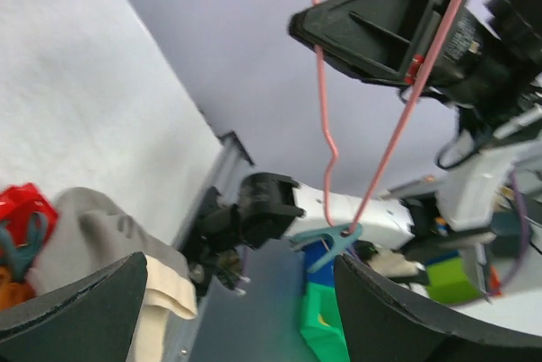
Estimate how much forward motion is left before the fingertips come level with the teal clip at pixel x=333, y=235. [cm] -> about 20.9 cm
So is the teal clip at pixel x=333, y=235 left of the fingers, or right of them? -> right
